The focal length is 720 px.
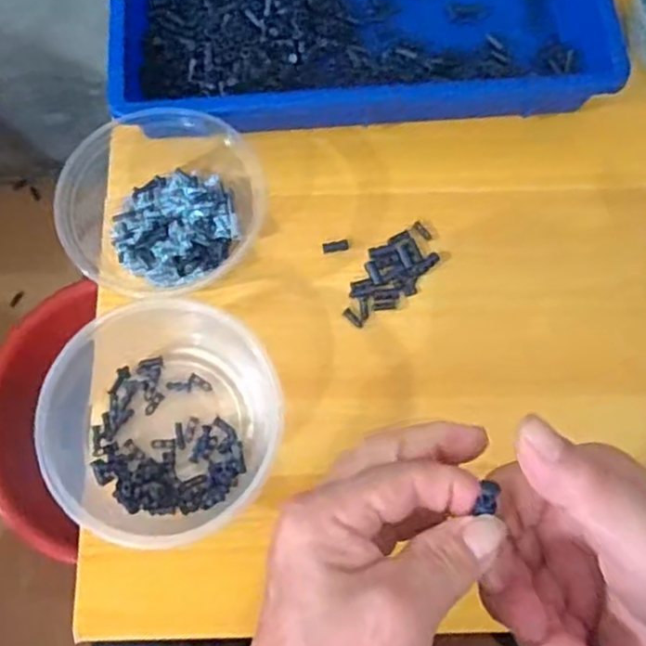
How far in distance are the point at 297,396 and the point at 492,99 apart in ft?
0.847

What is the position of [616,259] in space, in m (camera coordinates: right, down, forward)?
(0.208, -0.046, 0.519)

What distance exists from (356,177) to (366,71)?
8.9 cm

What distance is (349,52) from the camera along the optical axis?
0.554 metres

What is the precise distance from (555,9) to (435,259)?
223mm

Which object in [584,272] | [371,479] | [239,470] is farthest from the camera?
[584,272]

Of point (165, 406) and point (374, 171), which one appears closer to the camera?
point (165, 406)

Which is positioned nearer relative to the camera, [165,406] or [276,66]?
[165,406]

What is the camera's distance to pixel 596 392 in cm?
50.0

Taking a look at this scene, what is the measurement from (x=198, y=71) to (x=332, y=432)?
0.937ft

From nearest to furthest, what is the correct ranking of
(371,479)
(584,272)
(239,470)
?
(371,479), (239,470), (584,272)

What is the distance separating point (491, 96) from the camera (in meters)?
0.523

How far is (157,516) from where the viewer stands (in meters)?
0.456

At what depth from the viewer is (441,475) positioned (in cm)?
28.3

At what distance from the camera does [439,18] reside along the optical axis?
0.569m

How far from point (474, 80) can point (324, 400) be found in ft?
0.862

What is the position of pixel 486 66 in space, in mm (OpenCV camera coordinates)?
(127, -199, 548)

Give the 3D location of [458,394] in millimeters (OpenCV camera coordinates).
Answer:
(91, 48, 494)

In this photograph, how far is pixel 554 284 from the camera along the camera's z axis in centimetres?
51.5

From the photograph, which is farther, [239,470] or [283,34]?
[283,34]

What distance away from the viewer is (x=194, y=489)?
1.522 feet

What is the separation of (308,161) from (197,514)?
0.857ft

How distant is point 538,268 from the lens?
20.38 inches
